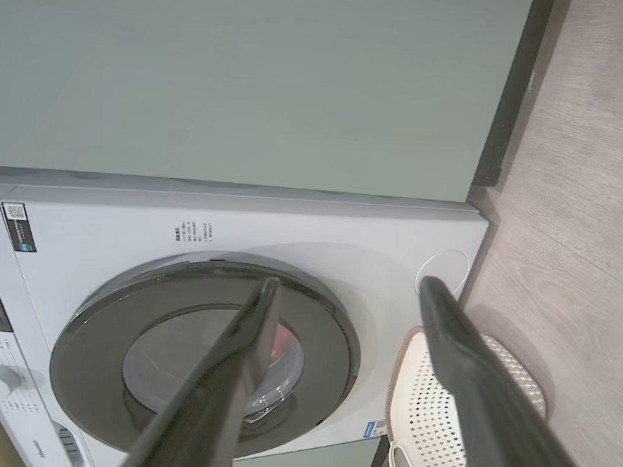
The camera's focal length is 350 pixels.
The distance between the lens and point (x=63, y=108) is 17.2 in.
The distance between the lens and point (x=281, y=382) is 28.4 in.
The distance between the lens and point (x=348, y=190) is 21.5 in.
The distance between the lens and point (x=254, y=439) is 27.7 in.
